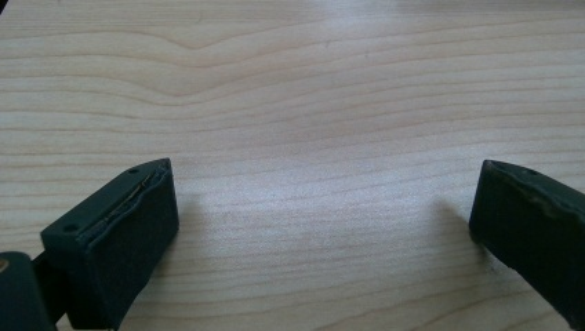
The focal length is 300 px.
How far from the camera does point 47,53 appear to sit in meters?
0.13

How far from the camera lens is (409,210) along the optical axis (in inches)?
3.99

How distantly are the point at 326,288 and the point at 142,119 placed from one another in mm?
93

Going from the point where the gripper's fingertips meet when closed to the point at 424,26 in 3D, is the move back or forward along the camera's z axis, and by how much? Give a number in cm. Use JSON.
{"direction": "forward", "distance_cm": 2.4}

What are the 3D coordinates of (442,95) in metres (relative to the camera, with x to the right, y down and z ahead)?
(0.060, -0.028, 0.120)

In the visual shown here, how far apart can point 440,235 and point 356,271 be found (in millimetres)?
31

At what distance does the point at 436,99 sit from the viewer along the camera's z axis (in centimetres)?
11.9

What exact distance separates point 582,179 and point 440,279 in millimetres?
65

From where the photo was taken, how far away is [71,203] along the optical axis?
0.10 m

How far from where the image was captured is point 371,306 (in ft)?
0.29

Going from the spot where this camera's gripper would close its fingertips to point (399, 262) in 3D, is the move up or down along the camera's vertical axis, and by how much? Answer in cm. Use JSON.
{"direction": "down", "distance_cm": 2.9}

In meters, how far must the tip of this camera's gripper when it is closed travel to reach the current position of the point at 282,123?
0.02

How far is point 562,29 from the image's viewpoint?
134 mm

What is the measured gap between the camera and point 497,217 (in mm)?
76

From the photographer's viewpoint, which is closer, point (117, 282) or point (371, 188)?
point (117, 282)

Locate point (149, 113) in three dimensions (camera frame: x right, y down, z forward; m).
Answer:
(-0.057, -0.021, 0.118)

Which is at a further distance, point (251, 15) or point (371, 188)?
point (251, 15)

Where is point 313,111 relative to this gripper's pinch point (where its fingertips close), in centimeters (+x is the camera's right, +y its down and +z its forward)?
(-0.2, -2.3, 0.6)

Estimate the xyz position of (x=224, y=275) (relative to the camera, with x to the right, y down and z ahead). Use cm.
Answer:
(-2.1, 3.4, 9.4)

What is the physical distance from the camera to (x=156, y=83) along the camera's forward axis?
12.4cm

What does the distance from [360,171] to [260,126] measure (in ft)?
0.14

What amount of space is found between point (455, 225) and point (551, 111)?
0.07m

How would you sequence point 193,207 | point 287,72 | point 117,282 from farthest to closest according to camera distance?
1. point 287,72
2. point 193,207
3. point 117,282

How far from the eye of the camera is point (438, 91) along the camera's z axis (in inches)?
4.75

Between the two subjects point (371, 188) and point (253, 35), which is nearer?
point (371, 188)

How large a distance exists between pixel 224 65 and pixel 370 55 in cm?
6.3

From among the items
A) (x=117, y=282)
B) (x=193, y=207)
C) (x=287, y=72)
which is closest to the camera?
(x=117, y=282)
